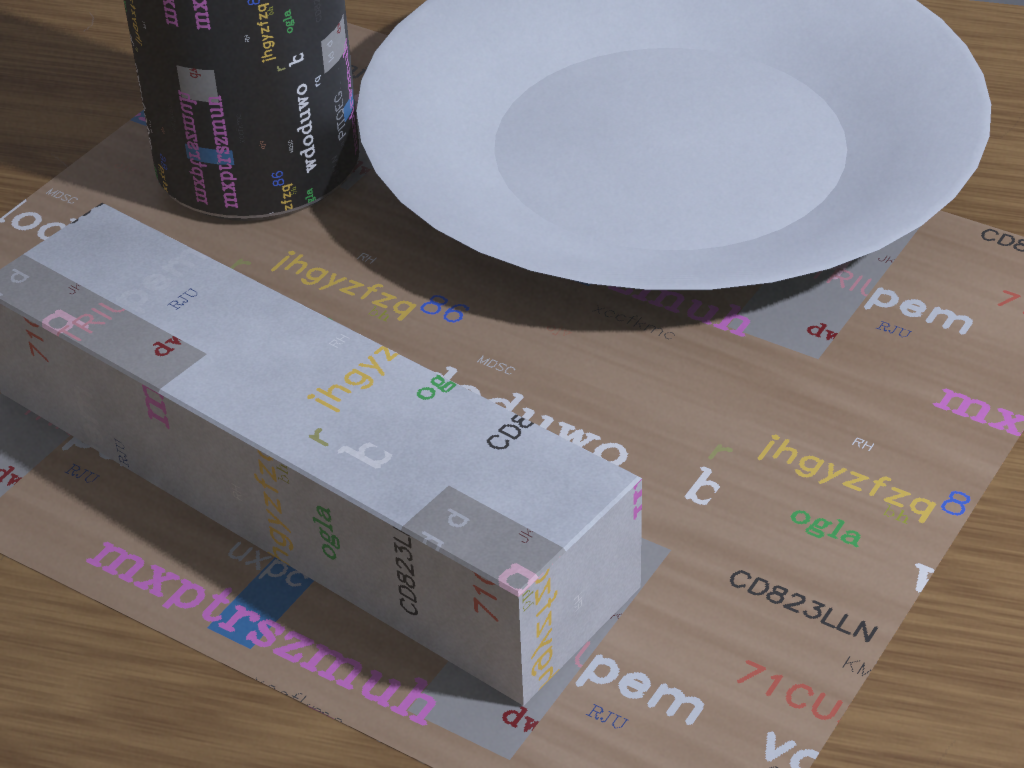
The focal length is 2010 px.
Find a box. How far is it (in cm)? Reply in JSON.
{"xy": [324, 448], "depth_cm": 49.2}
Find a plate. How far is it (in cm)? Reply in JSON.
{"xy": [674, 132], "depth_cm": 65.1}
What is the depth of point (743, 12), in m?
0.692
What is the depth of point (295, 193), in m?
0.622
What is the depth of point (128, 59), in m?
0.703
